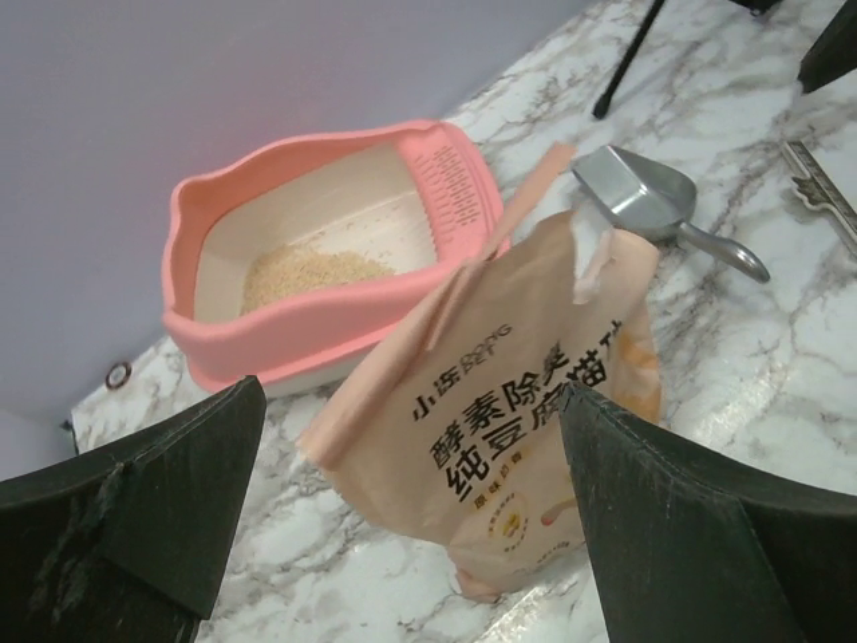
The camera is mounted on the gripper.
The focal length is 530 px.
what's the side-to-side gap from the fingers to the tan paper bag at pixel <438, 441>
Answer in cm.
right 1.0 cm
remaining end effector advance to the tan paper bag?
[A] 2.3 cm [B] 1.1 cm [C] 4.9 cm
C
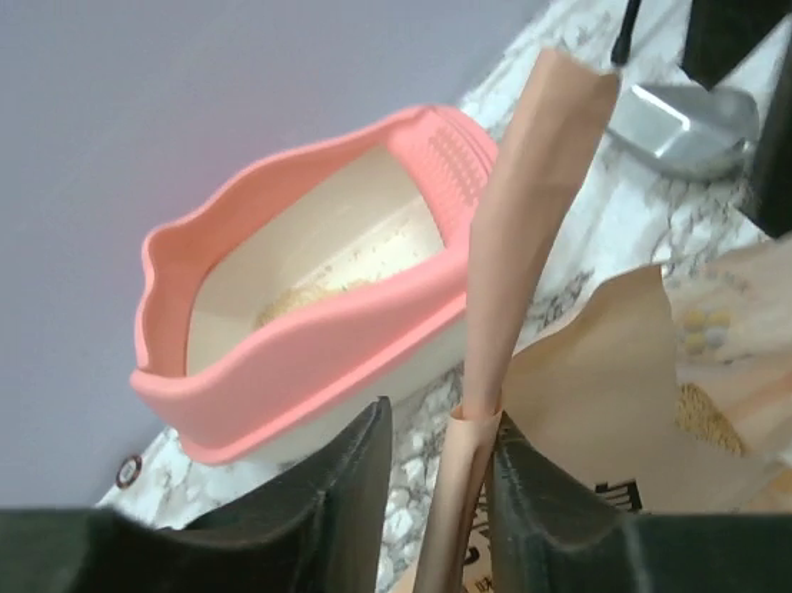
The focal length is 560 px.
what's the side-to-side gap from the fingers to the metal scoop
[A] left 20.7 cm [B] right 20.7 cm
B
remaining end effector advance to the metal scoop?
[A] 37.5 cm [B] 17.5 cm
A
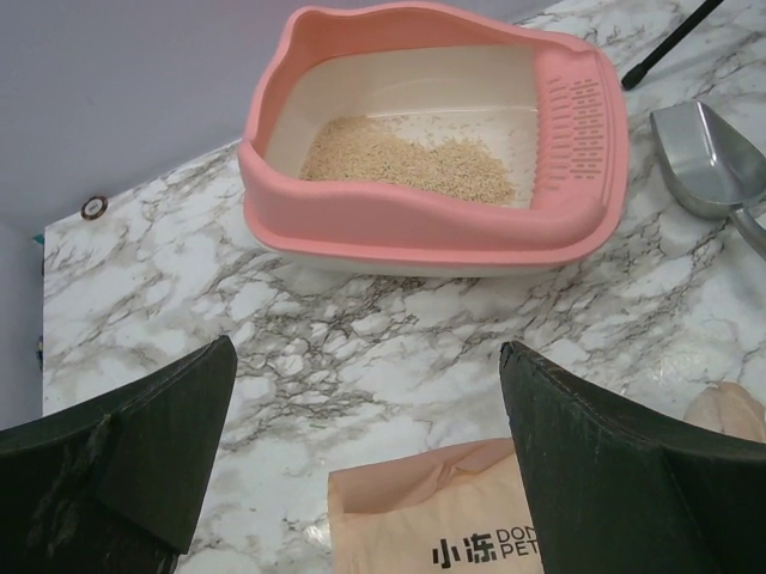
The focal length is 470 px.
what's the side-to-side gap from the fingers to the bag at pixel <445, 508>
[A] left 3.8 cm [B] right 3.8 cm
B
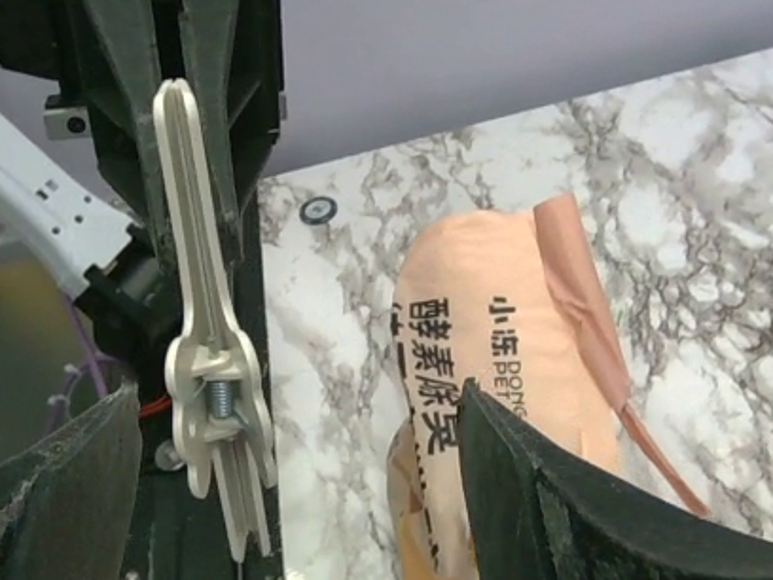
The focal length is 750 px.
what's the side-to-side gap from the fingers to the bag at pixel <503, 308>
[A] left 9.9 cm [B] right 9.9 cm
B
